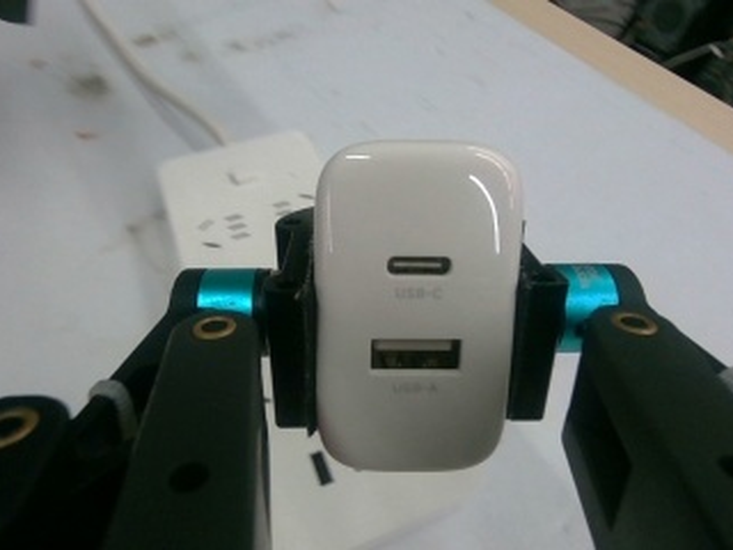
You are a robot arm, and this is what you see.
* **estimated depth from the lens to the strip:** 0.261 m
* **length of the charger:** 0.059 m
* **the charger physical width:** 0.034 m
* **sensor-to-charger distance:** 0.087 m
